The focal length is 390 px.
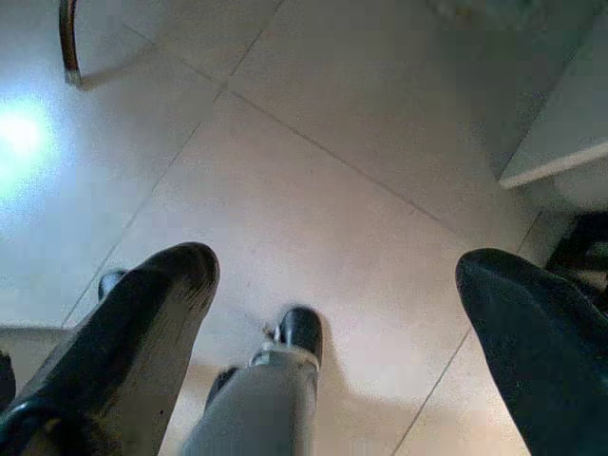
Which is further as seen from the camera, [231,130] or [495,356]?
[231,130]

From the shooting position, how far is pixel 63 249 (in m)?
0.625

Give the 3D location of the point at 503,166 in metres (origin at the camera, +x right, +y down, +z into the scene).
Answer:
(0.337, -0.101, 0.632)

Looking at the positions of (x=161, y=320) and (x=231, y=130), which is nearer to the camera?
(x=161, y=320)

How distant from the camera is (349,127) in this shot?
0.626m

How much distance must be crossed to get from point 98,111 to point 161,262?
2.175ft

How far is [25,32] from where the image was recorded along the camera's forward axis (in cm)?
62.1

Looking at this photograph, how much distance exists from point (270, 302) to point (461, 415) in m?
0.361

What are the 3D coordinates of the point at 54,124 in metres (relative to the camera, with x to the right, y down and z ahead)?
(-0.402, -0.167, 0.621)

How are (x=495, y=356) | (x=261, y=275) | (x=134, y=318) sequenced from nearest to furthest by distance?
1. (x=134, y=318)
2. (x=495, y=356)
3. (x=261, y=275)

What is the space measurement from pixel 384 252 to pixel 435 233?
0.091 m

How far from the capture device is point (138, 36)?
627mm

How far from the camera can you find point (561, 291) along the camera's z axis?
6.8 centimetres

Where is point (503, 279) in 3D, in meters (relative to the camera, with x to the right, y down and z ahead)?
(0.041, 0.011, 0.077)

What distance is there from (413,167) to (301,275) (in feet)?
0.838

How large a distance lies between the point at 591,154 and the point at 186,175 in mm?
560

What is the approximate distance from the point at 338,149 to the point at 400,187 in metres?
0.119

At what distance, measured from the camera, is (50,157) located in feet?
2.040

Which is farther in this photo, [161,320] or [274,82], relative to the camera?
[274,82]

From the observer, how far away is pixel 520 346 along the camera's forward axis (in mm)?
73

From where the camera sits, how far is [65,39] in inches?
23.59

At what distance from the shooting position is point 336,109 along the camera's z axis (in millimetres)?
627

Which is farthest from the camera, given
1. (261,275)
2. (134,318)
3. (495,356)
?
(261,275)
